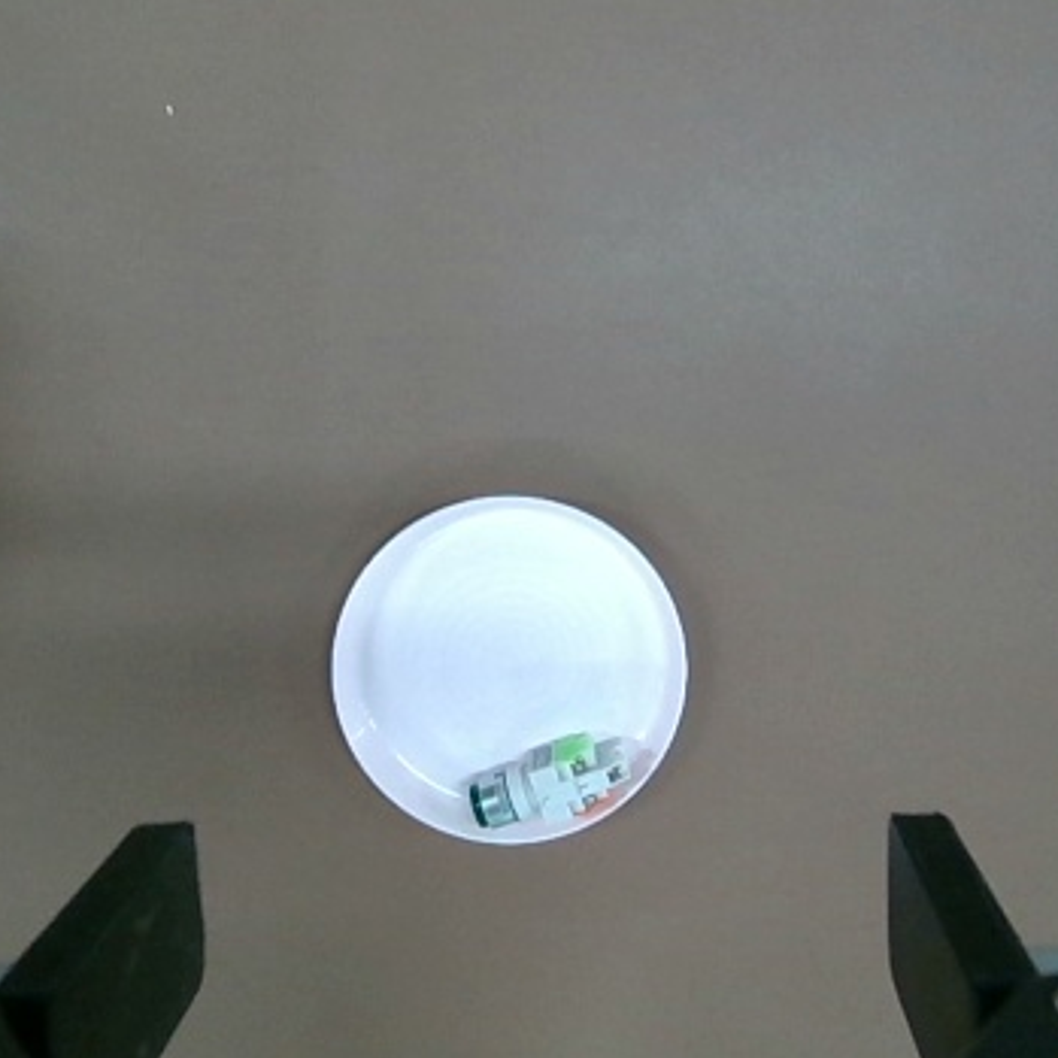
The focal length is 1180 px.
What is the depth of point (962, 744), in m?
0.641
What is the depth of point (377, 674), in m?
0.622
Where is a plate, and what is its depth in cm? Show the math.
Position in the image: (504, 629)
Edge pixels: (334, 669), (683, 669)
Apparent span = 683 - 334 = 349 px
Real span ≈ 18.3 cm
Depth = focal length * real span / apparent span = 1180 * 18.3 / 349 = 61.9 cm
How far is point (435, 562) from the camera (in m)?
0.620
